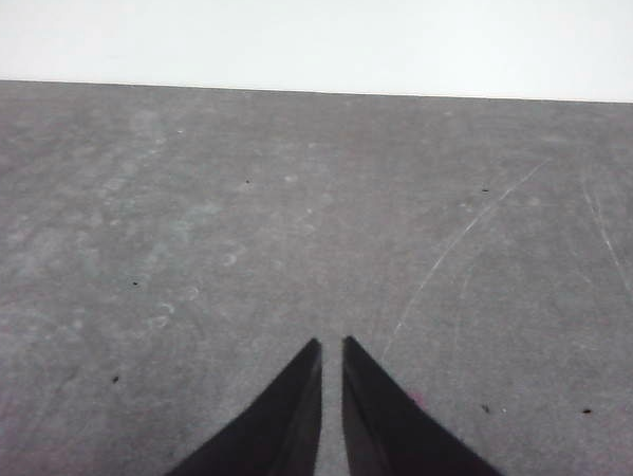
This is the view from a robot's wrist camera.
### Looking at this photo, what's the depth of the long pale scratch @ 441,259, in millimetres? Roughly is fine. Digits only.
356

### Report the depth value at pixel 557,146. I need it in millimetres. Roughly is fine. Digits only.
545

### What's the z-distance of pixel 294,412 from the camera, in millimetres? Roughly is fine. Digits only.
85

### In this photo, does pixel 181,69 lie less than 400mm from the point the shot was taken from? Answer yes or no.
No

### please estimate depth for pixel 303,316
I need it in millimetres. Roughly is fine. Digits only.
303

### From this vantage point, how far off is pixel 276,343, in millimetres? Roughly is fine. Digits only.
283

### Determine the distance from the long pale scratch @ 441,259 to pixel 175,266. I need it in millimetres. Roughly is fine. Digits only.
195

### Depth estimate for pixel 539,243, please. I need it in millimetres. Roughly is fine. Digits only.
376

